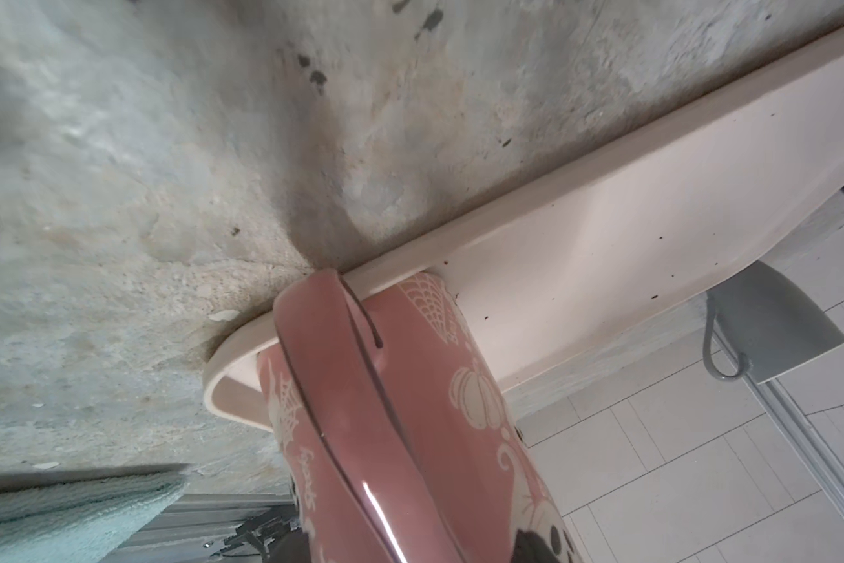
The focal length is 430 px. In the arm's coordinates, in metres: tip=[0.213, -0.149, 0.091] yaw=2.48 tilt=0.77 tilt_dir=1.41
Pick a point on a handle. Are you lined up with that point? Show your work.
Handle: pixel (370, 444)
Spot straight below the gripper: (394, 520)
Error right in the picture ≈ 0.001 m
Error up in the picture ≈ 0.011 m
Picture right, in the arm's axes = (cos(yaw), sin(yaw)) = (cos(2.48), sin(2.48)) = (-0.789, 0.614)
Picture up, in the arm's axes = (-sin(yaw), cos(yaw)) = (-0.614, -0.789)
Move = error right × picture right + error up × picture up = 0.001 × (-0.789, 0.614) + 0.011 × (-0.614, -0.789) = (-0.008, -0.008) m
Target = tip + move = (0.213, -0.149) + (-0.008, -0.008) = (0.205, -0.157) m
Distance to move = √((-0.008)² + (-0.008)²) = 0.011 m
Lined up (within 0.02 m)? 0.011 < 0.02, so yes
